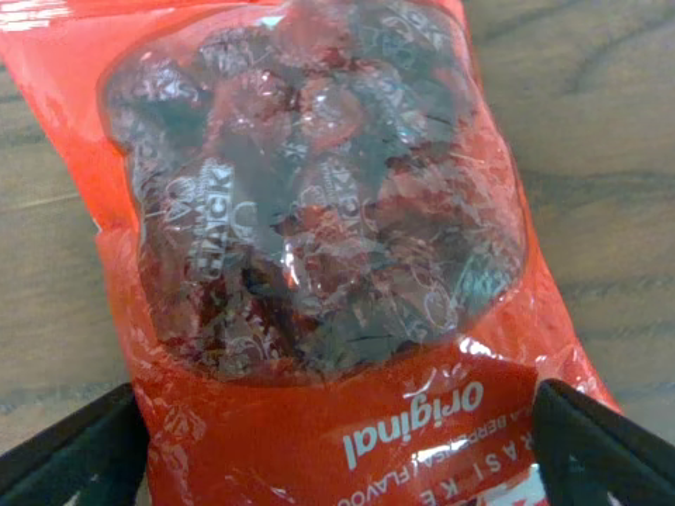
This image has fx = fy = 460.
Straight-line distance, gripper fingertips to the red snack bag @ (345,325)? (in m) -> about 0.028 m
